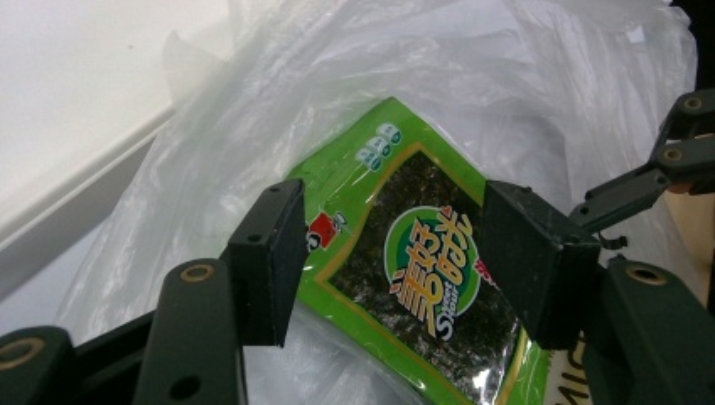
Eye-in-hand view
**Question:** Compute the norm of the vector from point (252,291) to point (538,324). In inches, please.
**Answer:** approx. 2.4 inches

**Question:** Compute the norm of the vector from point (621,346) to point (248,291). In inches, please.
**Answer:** approx. 2.7 inches

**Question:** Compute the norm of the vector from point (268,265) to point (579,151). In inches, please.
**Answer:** approx. 9.5 inches

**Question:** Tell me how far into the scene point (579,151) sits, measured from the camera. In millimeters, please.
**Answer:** approx. 243 millimeters

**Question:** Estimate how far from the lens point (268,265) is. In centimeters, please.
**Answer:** approx. 7.4 centimeters

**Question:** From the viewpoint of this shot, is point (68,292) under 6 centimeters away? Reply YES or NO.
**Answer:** NO

